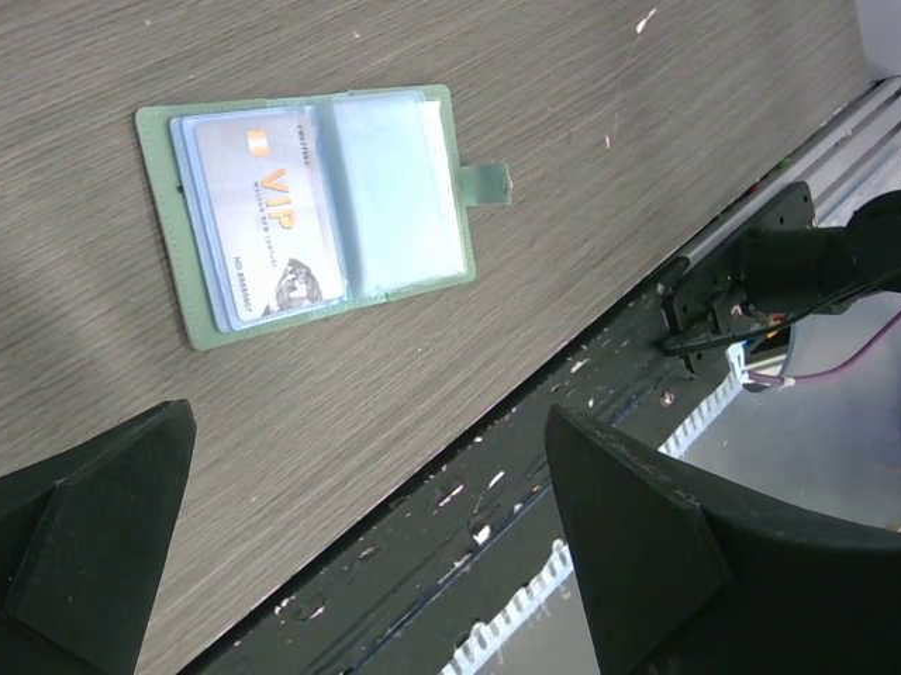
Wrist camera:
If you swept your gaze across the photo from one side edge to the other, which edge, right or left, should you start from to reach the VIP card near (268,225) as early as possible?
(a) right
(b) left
(b)
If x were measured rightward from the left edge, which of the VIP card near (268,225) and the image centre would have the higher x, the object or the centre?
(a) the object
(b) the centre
(b)
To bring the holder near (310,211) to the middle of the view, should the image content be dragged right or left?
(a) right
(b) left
(a)
